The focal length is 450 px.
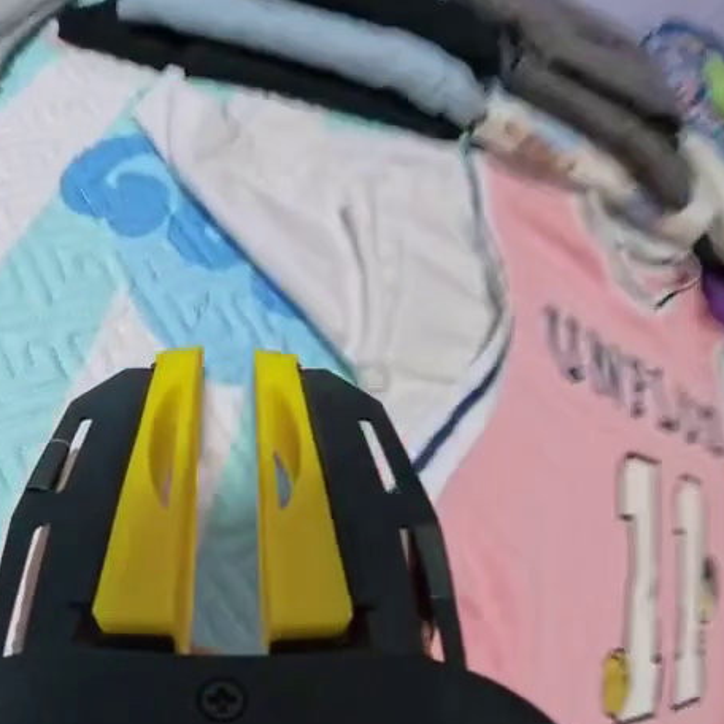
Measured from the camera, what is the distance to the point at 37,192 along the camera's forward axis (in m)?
0.210

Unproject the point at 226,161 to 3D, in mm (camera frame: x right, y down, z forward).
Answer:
(-87, -138, 275)

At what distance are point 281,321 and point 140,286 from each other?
8.5 centimetres

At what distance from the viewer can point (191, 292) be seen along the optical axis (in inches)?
9.31

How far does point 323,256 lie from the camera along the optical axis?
0.283 meters

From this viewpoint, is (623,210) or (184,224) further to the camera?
(623,210)

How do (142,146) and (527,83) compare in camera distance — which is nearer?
(142,146)

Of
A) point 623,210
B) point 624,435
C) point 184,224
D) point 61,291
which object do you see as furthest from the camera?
point 623,210

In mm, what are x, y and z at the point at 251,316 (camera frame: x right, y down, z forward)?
(-63, -26, 250)

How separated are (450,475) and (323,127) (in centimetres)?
29.8

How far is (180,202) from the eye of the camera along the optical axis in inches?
10.20

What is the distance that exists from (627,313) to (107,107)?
0.534 m

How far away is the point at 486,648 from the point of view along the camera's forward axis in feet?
0.767

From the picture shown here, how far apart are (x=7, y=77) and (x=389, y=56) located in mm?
331

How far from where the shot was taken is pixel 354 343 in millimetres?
264

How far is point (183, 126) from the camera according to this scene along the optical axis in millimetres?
256

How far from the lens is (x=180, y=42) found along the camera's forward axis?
30.8 cm

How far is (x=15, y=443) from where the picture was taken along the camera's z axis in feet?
0.514

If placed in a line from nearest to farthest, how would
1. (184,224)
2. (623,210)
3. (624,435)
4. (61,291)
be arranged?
(61,291), (184,224), (624,435), (623,210)

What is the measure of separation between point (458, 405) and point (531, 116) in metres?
0.329

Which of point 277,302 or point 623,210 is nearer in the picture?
point 277,302

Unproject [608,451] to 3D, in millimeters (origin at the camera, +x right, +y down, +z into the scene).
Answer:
(214, 74, 356)

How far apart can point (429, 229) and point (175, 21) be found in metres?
0.282
